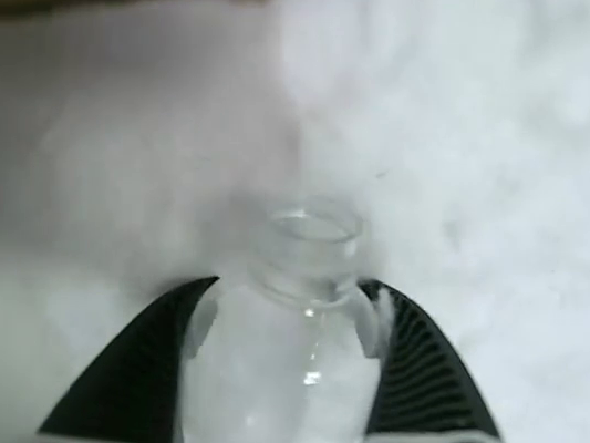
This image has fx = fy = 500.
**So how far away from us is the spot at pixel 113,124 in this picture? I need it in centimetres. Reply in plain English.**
From where the picture was taken, the spot at pixel 113,124 is about 12.9 cm away.

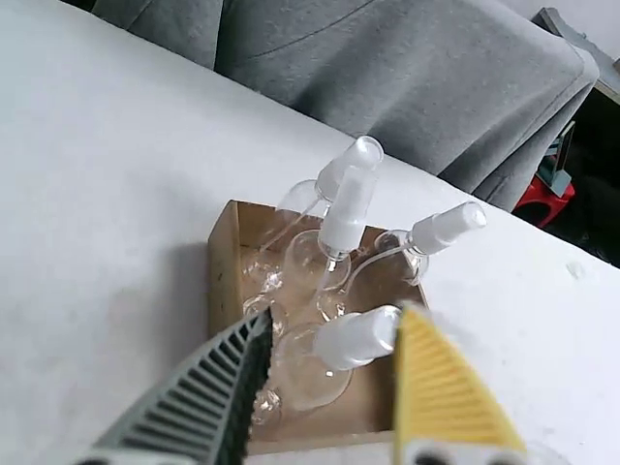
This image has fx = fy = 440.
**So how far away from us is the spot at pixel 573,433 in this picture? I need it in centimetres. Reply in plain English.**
From where the picture was taken, the spot at pixel 573,433 is about 38.6 cm away.

